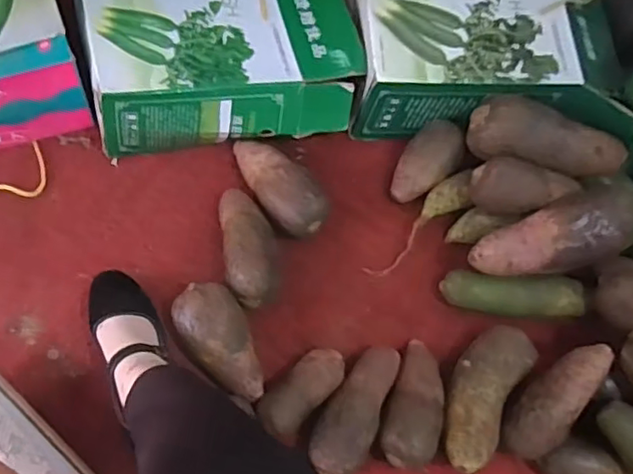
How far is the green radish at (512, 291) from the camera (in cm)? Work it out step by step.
Endpoints: (438, 291), (586, 300)
Real size ≈ 19.3 cm
Size in pixels = √((586 − 438)² + (300 − 291)²) = 148 px
Focal length ≈ 590 px
Distance from the camera = focal length × real size / size in pixels = 590 × 19.3 / 148 = 76.9 cm
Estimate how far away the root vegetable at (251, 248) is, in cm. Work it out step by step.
Endpoints: (240, 189), (253, 308)
Real size ≈ 15.7 cm
Size in pixels = √((253 − 240)² + (308 − 189)²) = 120 px
Distance from the camera = focal length × real size / size in pixels = 590 × 15.7 / 120 = 77.2 cm
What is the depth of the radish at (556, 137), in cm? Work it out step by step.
Endpoints: (468, 122), (627, 153)
Real size ≈ 20.5 cm
Size in pixels = √((627 − 468)² + (153 − 122)²) = 162 px
Distance from the camera = focal length × real size / size in pixels = 590 × 20.5 / 162 = 74.7 cm
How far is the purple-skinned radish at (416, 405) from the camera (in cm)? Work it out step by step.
Endpoints: (423, 343), (397, 468)
Real size ≈ 15.8 cm
Size in pixels = √((423 − 397)² + (468 − 343)²) = 128 px
Distance from the camera = focal length × real size / size in pixels = 590 × 15.8 / 128 = 72.8 cm
